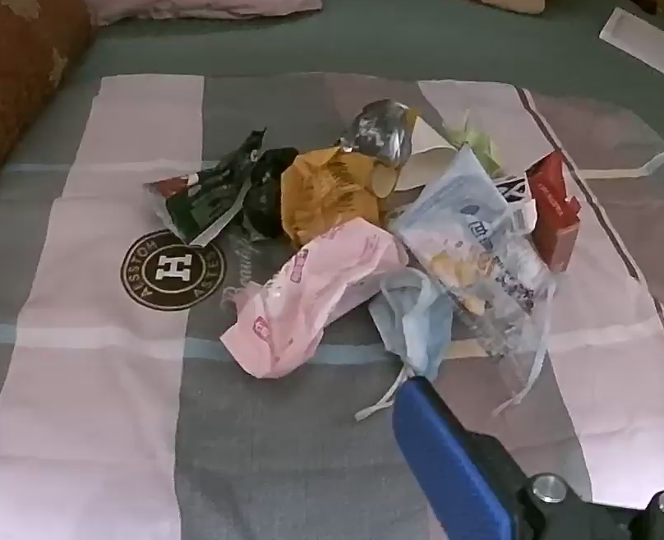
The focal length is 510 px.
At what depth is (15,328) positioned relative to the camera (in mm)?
315

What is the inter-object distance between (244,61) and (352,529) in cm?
57.0

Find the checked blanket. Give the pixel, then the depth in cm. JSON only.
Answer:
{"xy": [80, 373], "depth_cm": 30.4}

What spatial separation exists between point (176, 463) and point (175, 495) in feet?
0.069

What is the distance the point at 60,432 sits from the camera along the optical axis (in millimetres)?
273

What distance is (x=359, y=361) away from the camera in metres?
0.348

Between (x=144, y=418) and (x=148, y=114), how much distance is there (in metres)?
0.359

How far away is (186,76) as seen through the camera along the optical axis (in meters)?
0.579

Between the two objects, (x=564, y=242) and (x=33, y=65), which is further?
(x=33, y=65)

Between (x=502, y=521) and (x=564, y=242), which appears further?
(x=564, y=242)

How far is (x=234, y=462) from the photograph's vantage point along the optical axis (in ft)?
0.938

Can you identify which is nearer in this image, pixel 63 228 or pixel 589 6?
pixel 63 228

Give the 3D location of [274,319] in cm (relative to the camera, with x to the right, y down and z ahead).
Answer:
(-3.6, 3.1, 31.9)

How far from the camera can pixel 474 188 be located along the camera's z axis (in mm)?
327

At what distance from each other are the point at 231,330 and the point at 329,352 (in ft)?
0.232

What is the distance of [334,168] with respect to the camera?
331mm

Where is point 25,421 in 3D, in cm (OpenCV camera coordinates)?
(-19.1, 10.2, 27.2)

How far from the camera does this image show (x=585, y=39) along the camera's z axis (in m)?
0.890
